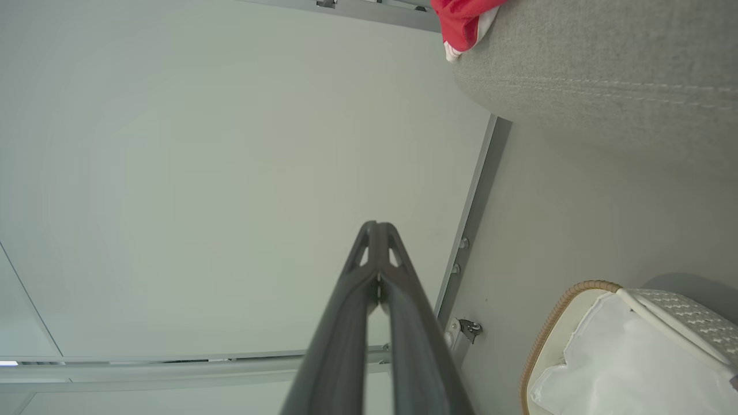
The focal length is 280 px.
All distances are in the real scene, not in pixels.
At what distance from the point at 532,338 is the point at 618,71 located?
25.28 inches

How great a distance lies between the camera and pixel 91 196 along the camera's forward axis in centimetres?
63.3

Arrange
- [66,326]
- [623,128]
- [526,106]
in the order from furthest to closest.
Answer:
[66,326] > [526,106] > [623,128]

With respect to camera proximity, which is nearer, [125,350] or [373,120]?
[373,120]

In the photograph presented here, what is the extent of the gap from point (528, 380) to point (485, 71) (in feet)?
1.52

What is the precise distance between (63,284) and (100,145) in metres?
0.44

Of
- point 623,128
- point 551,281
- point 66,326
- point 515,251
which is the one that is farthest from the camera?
point 66,326

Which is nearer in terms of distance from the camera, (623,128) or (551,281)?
(623,128)

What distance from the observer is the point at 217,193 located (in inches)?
26.64

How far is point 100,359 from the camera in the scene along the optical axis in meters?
0.86

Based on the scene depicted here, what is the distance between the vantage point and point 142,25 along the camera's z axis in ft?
1.68

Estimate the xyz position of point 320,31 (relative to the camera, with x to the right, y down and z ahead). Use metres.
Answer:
(-0.096, -0.352, 0.562)

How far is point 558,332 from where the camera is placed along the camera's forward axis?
15.97 inches

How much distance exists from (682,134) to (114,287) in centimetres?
108.7

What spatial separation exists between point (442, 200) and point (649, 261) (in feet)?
1.43

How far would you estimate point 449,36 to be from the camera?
28.1 centimetres

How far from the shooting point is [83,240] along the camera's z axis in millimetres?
676

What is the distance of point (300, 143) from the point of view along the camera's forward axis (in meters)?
0.66

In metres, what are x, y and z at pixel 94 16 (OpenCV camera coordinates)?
(-0.511, -0.356, 0.490)

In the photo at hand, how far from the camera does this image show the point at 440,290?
0.92m

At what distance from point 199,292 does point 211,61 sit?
609 mm

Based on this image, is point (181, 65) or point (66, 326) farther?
point (66, 326)

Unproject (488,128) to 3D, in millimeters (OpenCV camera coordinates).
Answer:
(297, -195, 696)
